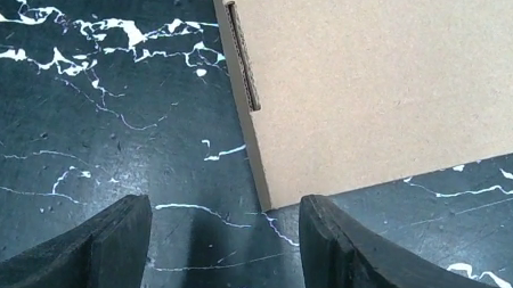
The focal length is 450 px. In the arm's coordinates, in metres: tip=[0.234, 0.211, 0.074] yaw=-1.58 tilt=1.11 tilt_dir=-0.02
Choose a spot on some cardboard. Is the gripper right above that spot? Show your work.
Cardboard: at (415, 25)
Going straight down, the gripper lands at: (221, 219)
Offset right in the picture ≈ 0.083 m
Offset up in the picture ≈ 0.080 m
Picture right, in the arm's axes = (cos(yaw), sin(yaw)) = (cos(-1.58), sin(-1.58)) = (-0.009, -1.000)
Picture up, in the arm's axes = (-sin(yaw), cos(yaw)) = (1.000, -0.009)
Move = offset right × picture right + offset up × picture up = 0.083 × (-0.009, -1.000) + 0.080 × (1.000, -0.009) = (0.079, -0.084) m
New position = tip + move = (0.234, 0.211) + (0.079, -0.084) = (0.313, 0.127) m
Distance to move = √(0.079² + (-0.084)²) = 0.115 m
Lined up (within 0.02 m)? 0.115 ≥ 0.02, so no
